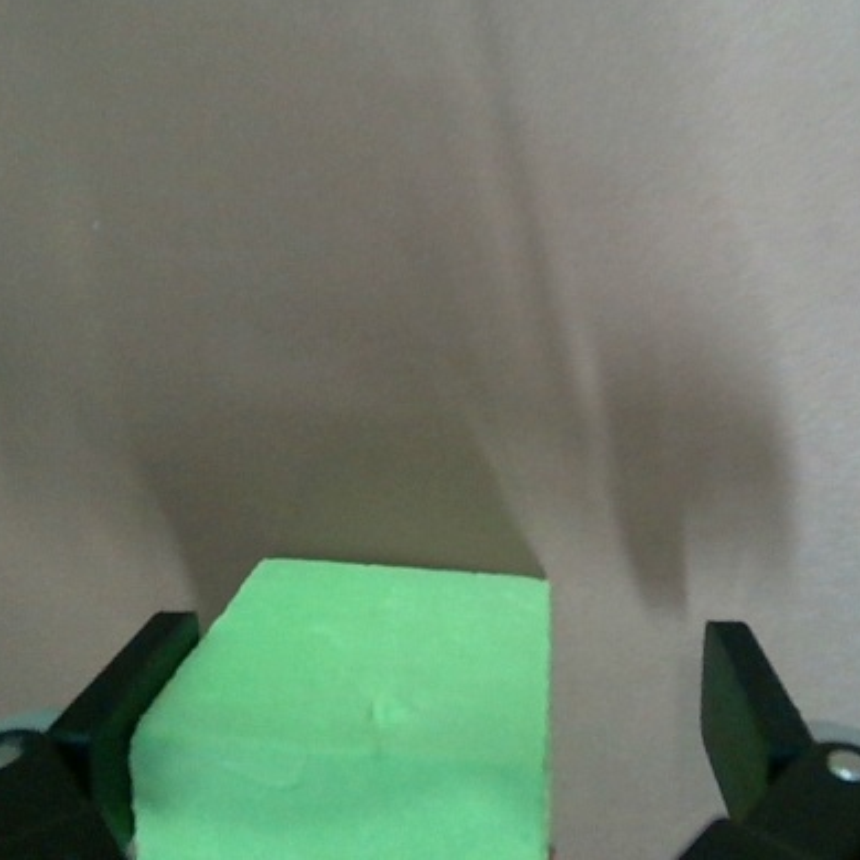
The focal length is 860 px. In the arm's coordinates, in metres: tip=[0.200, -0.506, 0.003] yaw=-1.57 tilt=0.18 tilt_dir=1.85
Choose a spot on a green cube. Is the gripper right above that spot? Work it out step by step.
Green cube: pixel (347, 704)
Spot straight below the gripper: (453, 663)
Gap right in the image ≈ -0.007 m
Gap up in the image ≈ 0.013 m (measured in the arm's xy plane; from this camera angle, the point appears below the landing spot)
Image right, in the arm's axes = (cos(yaw), sin(yaw)) = (cos(-1.57), sin(-1.57)) = (0.001, -1.000)
Image up, in the arm's axes = (-sin(yaw), cos(yaw)) = (1.000, 0.001)
Move = gap right * image right + gap up * image up = -0.007 * (0.001, -1.000) + 0.013 * (1.000, 0.001) = (0.013, 0.007) m
Goal = tip + move = (0.200, -0.506) + (0.013, 0.007) = (0.213, -0.499) m
Distance to move = sqrt(0.013^2 + 0.007^2) = 0.015 m
Lined up (within 0.02 m)? 0.015 < 0.02, so yes
